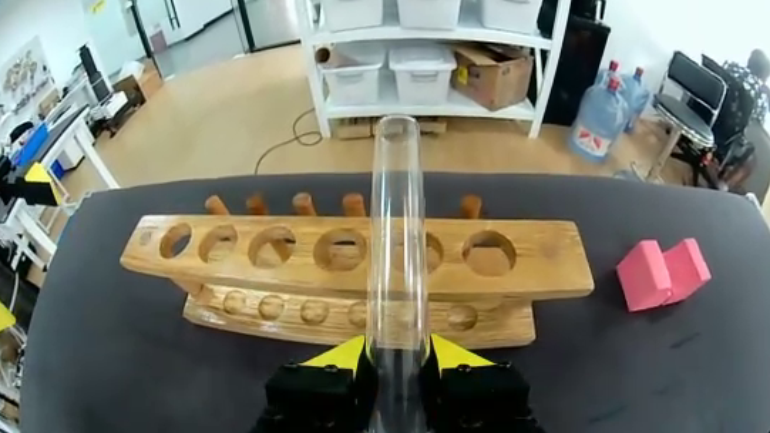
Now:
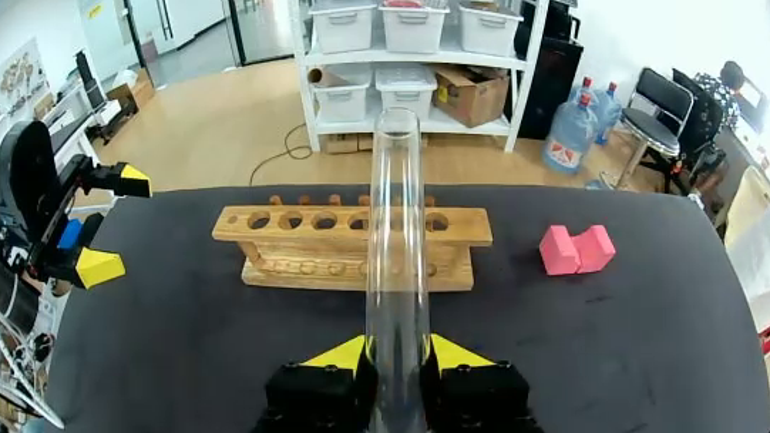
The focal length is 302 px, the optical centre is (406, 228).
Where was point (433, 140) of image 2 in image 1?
[452, 124]
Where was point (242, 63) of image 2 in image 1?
[251, 49]
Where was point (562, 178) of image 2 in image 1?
[590, 167]
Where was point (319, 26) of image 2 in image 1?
[326, 2]
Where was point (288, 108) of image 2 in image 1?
[297, 94]
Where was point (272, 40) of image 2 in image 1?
[283, 26]
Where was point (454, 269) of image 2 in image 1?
[503, 312]
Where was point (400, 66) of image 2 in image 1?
[415, 44]
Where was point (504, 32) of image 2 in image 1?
[528, 7]
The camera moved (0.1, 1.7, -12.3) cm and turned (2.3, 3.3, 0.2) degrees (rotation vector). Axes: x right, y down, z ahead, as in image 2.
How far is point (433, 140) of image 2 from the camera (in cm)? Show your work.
In image 1: (452, 124)
Lens distortion: small
Corrected for the turn = (452, 124) rotated by (-2.3, -3.3, -0.2) degrees = (434, 138)
Shift in y = 138 - 140 = -2 px, too small to triangulate
Depth by eye ≈ 173.7 cm
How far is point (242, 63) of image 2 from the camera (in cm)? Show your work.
In image 1: (251, 49)
Lens distortion: too large to triangulate
Depth by eye ≈ 269.9 cm
